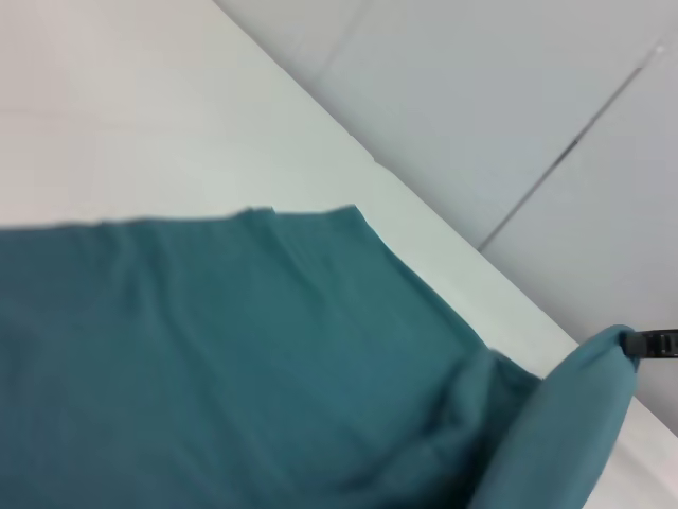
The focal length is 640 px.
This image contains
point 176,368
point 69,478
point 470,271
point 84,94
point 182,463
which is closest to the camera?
point 69,478

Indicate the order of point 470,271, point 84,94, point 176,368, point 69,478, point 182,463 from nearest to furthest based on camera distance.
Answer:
point 69,478 → point 182,463 → point 176,368 → point 84,94 → point 470,271

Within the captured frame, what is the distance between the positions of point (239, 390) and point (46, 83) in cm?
33.0

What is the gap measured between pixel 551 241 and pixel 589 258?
0.056 metres

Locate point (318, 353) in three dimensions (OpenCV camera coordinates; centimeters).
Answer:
(-1.0, 6.7, 45.7)

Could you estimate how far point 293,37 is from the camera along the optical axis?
1.109 m

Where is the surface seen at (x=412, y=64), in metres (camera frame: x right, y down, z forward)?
(0.124, -0.302, 1.005)

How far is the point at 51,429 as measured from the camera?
0.280m

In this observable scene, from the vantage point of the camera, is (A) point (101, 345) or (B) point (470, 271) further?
(B) point (470, 271)

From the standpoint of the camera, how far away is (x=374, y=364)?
48.8cm

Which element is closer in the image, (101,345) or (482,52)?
(101,345)

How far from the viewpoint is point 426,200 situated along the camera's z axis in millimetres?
1013

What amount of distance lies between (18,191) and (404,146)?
2.326 ft

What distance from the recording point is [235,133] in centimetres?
71.8

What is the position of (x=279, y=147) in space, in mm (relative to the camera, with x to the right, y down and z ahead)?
(-63, -132, 769)

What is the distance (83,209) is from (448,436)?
0.966 ft

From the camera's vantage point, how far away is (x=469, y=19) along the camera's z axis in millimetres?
953

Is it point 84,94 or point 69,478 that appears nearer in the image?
point 69,478

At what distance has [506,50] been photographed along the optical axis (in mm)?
930

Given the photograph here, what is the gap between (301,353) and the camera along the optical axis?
17.49 inches

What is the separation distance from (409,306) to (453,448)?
0.167 m

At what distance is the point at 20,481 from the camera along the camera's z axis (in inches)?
10.07

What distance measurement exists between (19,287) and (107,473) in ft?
0.378
